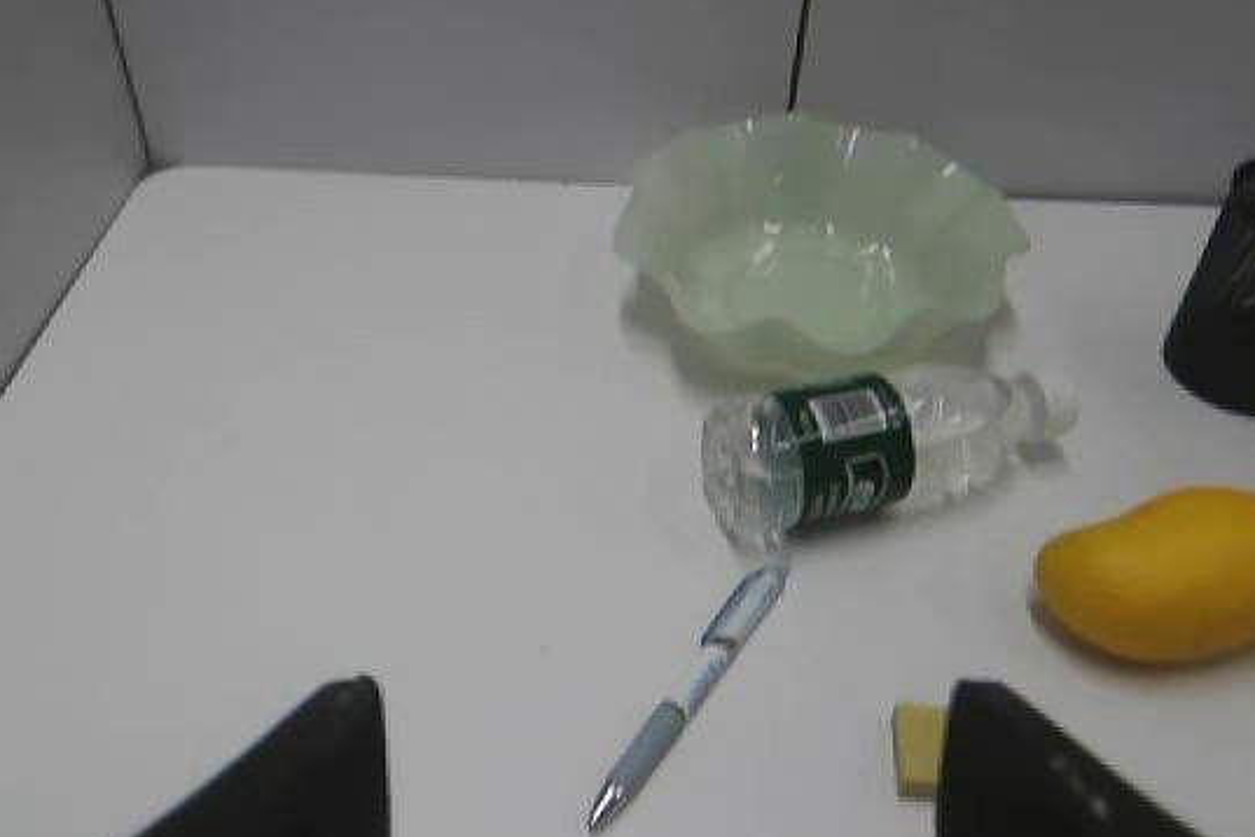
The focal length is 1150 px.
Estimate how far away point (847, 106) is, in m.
0.687
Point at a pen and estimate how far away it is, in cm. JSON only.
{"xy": [756, 595], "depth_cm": 48.0}
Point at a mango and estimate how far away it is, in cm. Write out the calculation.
Position in the image: (1197, 576)
Edge pixels: (1158, 499), (1219, 656)
Size in the image = √((1219 - 1158)² + (656 - 499)²) = 168 px
Actual size ≈ 6.5 cm
Distance from the camera = focal length · actual size / size in the image = 1150 · 6.5 / 168 = 44.5 cm
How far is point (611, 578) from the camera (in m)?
0.490
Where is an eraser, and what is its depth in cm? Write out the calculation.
Position in the image: (917, 723)
Edge pixels: (919, 707), (919, 798)
Size in the image = 798 - 707 = 91 px
Actual size ≈ 3.4 cm
Distance from the camera = focal length · actual size / size in the image = 1150 · 3.4 / 91 = 43.0 cm
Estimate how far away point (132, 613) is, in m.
0.467
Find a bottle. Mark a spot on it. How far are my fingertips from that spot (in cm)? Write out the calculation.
Where the fingertips would meet: pixel (654, 758), depth ≈ 12.0 cm
Bottle: pixel (921, 436), depth ≈ 49.6 cm
Forward = object depth - fingertip depth = 49.6 - 12.0 = 37.6 cm
Right of the fingertips ≈ 12.2 cm
Down from the fingertips ≈ -4.0 cm
Straight-line distance = √(forward² + right² + down²) = √(37.6² + 12.2² + (-4.0)²) = 39.7 cm
